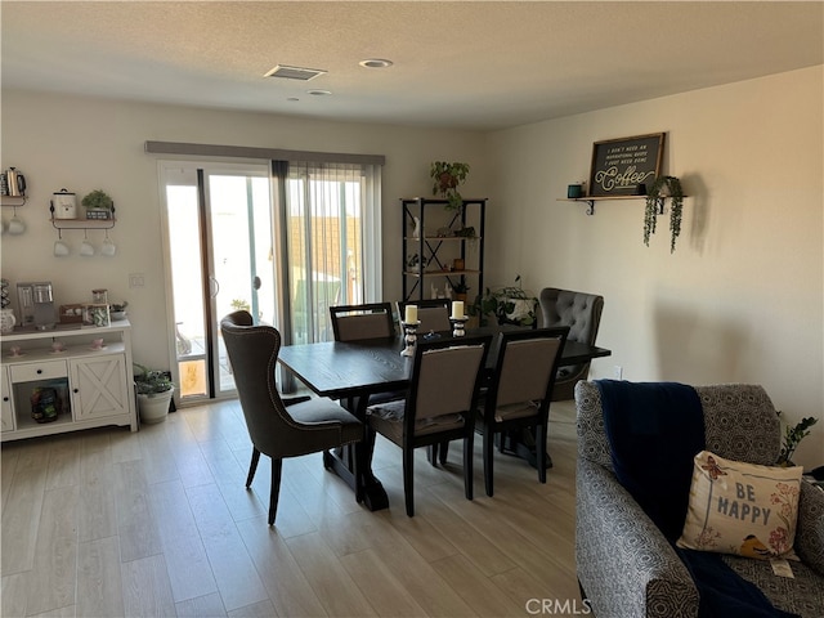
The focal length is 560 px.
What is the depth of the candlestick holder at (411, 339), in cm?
343.2
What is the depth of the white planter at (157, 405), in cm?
426.6
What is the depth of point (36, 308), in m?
3.963
